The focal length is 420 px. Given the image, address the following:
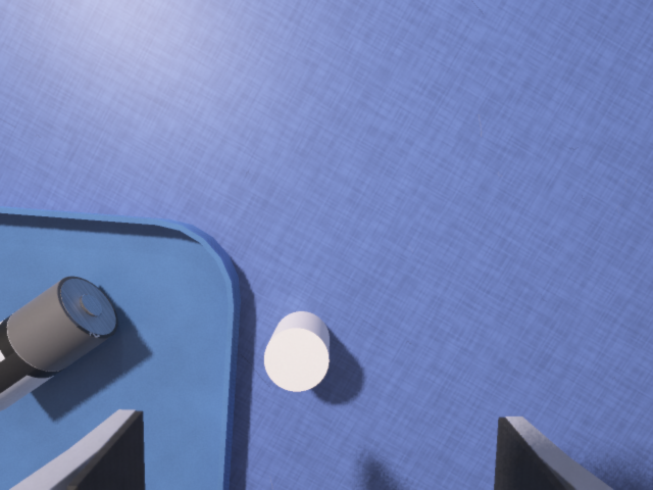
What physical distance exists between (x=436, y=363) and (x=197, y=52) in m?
0.19

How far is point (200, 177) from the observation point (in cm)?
20.3

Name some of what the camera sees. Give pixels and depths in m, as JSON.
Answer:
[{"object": "tray", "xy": [144, 351], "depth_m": 0.206}, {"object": "cylinder", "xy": [298, 352], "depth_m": 0.177}, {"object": "battery", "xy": [51, 335], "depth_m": 0.173}]

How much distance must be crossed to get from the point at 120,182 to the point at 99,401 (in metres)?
0.11

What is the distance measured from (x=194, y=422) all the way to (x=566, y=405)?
7.29 inches

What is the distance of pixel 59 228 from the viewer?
0.20 meters

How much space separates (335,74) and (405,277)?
10.3 centimetres

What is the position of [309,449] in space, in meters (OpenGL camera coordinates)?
(-0.009, -0.103, -0.212)

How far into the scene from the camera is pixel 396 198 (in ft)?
0.66

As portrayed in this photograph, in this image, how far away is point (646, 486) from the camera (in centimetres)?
21.0

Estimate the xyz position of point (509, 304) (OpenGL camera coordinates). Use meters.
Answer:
(0.089, -0.029, -0.205)

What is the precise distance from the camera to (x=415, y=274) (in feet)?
0.67

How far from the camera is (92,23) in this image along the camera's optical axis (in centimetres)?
19.8

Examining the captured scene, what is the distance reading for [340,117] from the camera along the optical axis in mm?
200

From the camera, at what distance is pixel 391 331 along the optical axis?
20.7 cm
